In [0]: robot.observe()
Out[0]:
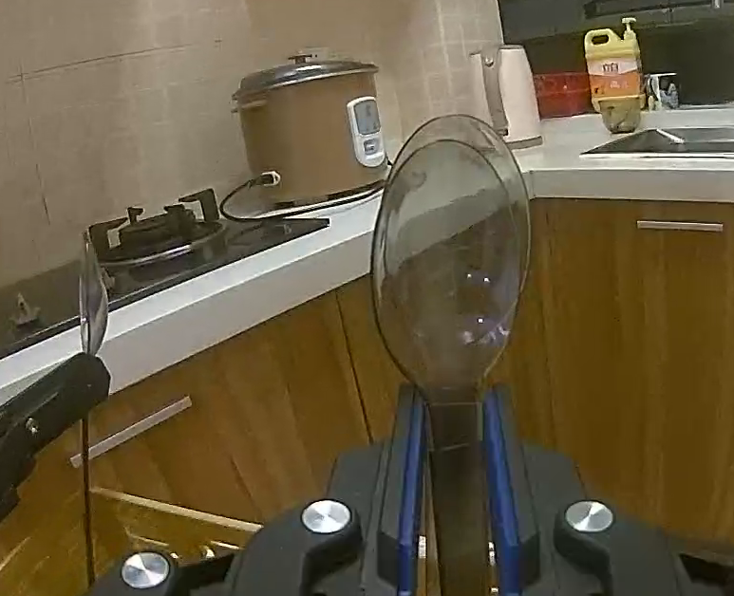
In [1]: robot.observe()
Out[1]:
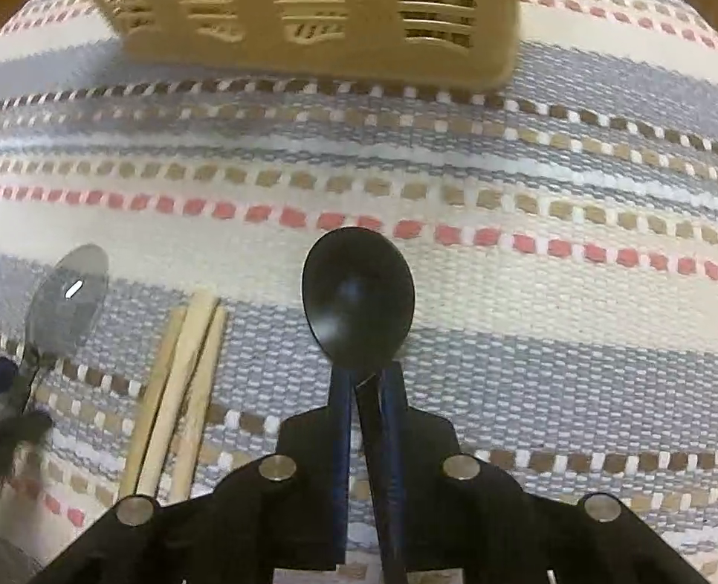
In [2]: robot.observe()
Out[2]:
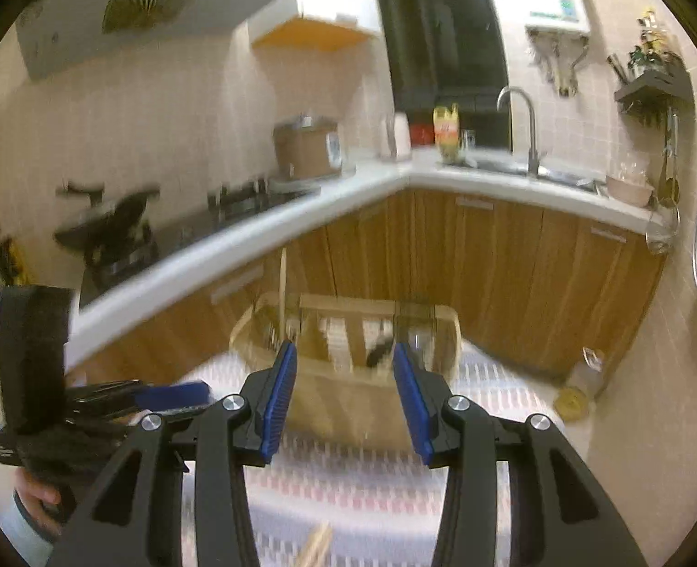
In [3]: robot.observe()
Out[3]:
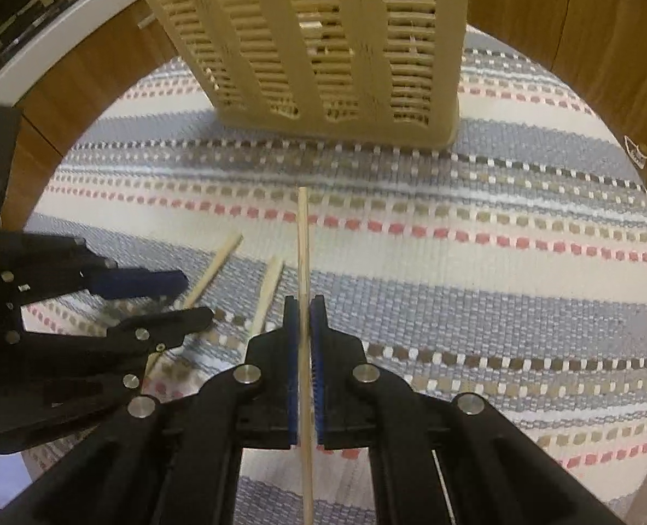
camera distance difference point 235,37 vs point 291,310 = 4.1 cm
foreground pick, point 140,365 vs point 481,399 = point 481,399
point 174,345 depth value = 16.1 cm
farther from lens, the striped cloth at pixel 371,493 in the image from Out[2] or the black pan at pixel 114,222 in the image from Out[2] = the black pan
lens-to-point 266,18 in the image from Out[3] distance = 13.9 cm
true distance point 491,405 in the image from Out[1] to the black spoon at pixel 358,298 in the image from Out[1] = 5.3 cm
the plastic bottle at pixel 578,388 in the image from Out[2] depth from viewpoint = 82.9 cm
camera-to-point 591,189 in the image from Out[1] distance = 14.9 cm
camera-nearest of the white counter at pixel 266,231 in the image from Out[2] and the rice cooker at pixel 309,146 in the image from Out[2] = the white counter
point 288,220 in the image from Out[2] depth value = 65.4 cm
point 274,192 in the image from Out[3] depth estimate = 22.0 cm
